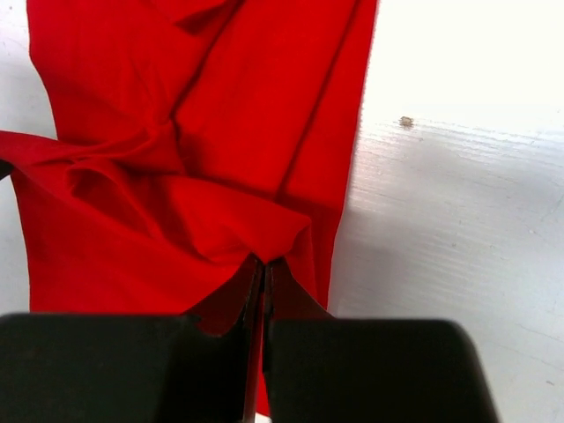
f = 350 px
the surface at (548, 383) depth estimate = 6.7 inches
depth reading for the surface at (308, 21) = 6.4 inches
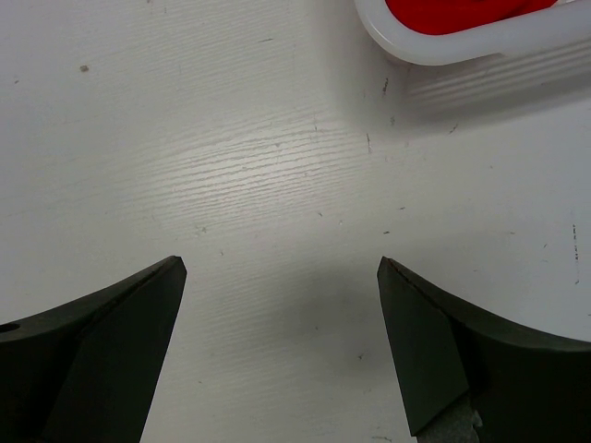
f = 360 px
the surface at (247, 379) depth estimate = 11.1 inches
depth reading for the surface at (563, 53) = 10.4 inches
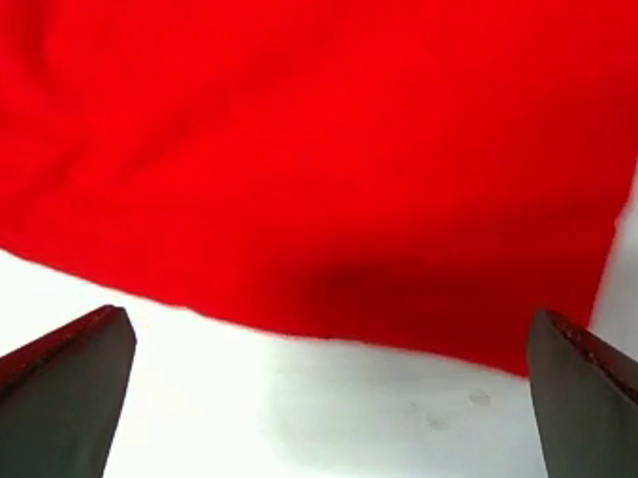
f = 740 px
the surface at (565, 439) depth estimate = 4.9 inches
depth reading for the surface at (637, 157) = 6.7 inches
